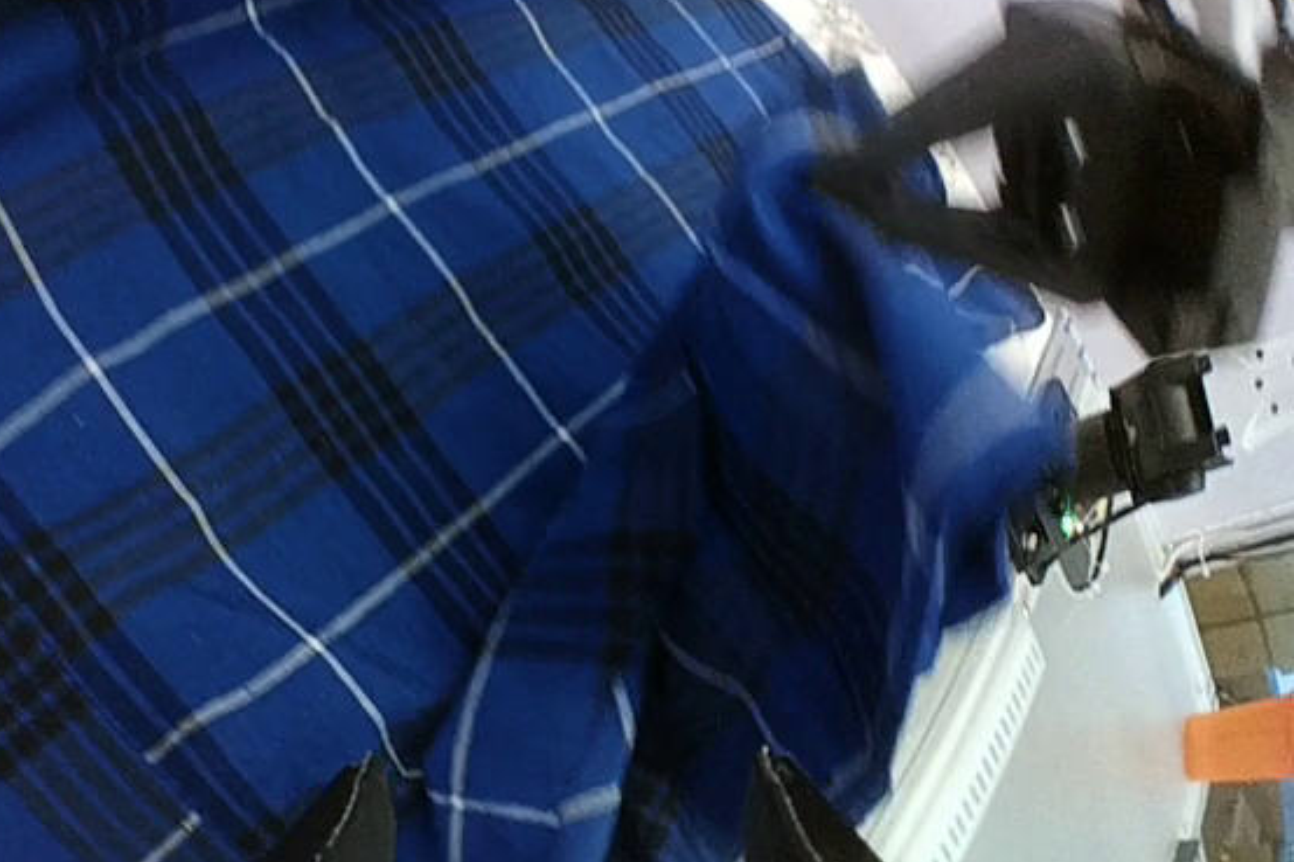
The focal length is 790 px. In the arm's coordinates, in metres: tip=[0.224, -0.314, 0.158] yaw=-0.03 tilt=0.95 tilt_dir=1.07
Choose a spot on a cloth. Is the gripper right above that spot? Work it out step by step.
Cloth: pixel (269, 328)
Where the gripper would land: (312, 735)
Error right in the picture ≈ -0.023 m
Error up in the picture ≈ 0.124 m
Picture right, in the arm's axes = (cos(yaw), sin(yaw)) = (cos(-0.03), sin(-0.03)) = (1.000, -0.030)
Picture up, in the arm's axes = (-sin(yaw), cos(yaw)) = (0.030, 1.000)
Move = error right × picture right + error up × picture up = -0.023 × (1.000, -0.030) + 0.124 × (0.030, 1.000) = (-0.019, 0.125) m
New position = tip + move = (0.224, -0.314) + (-0.019, 0.125) = (0.205, -0.189) m
Distance to move = √((-0.019)² + 0.125²) = 0.126 m
Lined up (within 0.02 m)? 0.126 ≥ 0.02, so no
